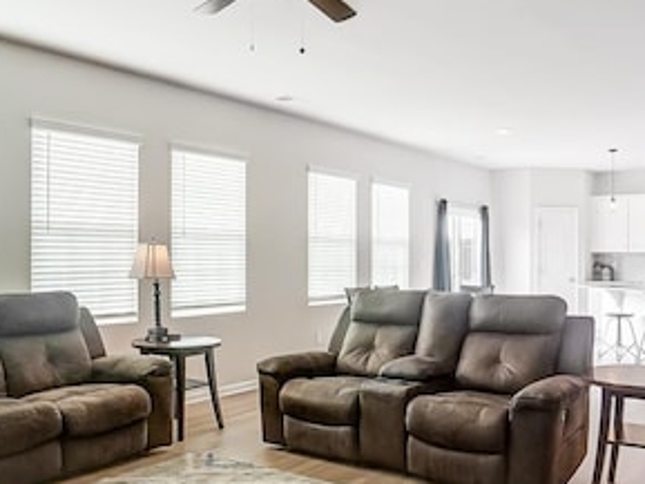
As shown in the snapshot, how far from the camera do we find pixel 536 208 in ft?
36.3

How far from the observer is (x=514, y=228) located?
11.2 m

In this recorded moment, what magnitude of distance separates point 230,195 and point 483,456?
376 centimetres

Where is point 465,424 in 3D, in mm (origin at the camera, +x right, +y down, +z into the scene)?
(761, 976, 3650)

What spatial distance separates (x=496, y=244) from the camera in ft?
37.3

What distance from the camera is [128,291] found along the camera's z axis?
5675 millimetres

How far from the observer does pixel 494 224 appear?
11369 millimetres

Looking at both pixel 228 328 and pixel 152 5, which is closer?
pixel 152 5

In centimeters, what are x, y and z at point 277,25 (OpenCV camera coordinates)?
(-27, -132, 465)

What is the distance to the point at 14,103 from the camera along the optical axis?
16.6ft

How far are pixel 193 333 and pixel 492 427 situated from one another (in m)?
3.21

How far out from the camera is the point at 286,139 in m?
7.28

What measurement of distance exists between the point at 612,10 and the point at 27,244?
4.06 metres

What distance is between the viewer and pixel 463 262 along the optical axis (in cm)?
1066

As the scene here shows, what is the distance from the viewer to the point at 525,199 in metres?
11.1

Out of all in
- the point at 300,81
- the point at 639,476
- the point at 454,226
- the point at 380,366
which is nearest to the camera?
the point at 639,476

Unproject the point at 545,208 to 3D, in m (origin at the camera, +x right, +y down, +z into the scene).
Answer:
(3.48, -0.48, 11.08)

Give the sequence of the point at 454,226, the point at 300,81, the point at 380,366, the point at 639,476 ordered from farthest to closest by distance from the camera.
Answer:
the point at 454,226, the point at 300,81, the point at 380,366, the point at 639,476

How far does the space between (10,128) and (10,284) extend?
3.46 ft

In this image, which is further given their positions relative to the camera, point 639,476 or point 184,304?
point 184,304

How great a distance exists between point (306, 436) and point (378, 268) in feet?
14.6

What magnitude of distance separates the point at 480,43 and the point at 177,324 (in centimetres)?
324

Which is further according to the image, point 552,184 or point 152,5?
point 552,184
